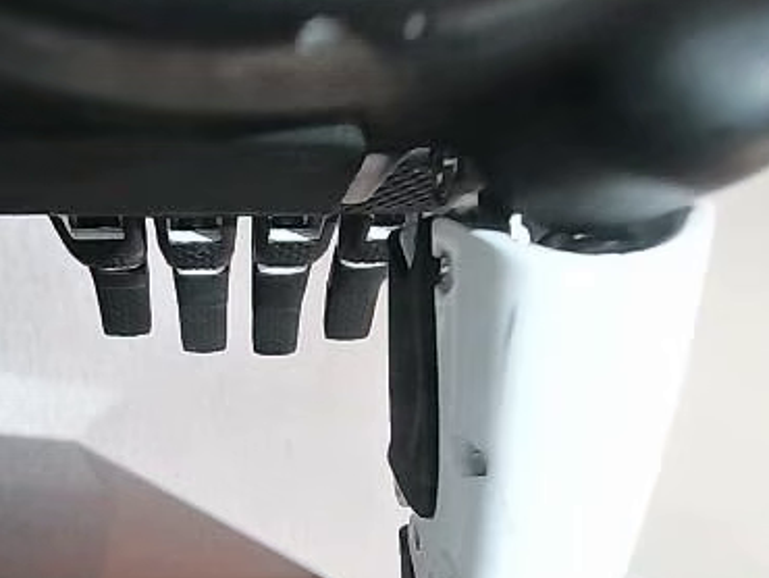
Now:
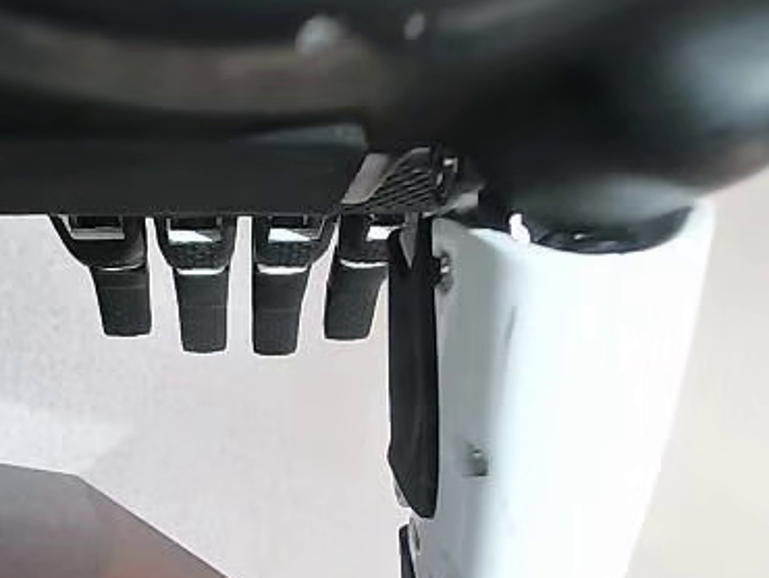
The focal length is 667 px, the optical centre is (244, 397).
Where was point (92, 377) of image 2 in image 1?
[81, 343]
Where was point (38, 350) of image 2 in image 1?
[25, 320]
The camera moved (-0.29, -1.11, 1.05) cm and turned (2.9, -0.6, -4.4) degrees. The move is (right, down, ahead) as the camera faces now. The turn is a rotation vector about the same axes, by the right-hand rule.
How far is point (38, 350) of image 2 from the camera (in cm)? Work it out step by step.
In image 1: (25, 320)
Lens distortion: small
With the camera's turn undone = (25, 320) rotated by (-2.9, 0.6, 4.4) degrees = (39, 338)
Shift in y = 338 − 350 = -12 px
Pixels from centre = 338 − 397 = -59 px
Depth = (focal length × move down − pixels from centre × move ahead) ÷ shift = (667 × (-1.11) − (-59) × 1.05) ÷ (-12) = (-740.37 − (-61.95)) ÷ (-12) = -678.42 ÷ (-12) = 56.5 cm
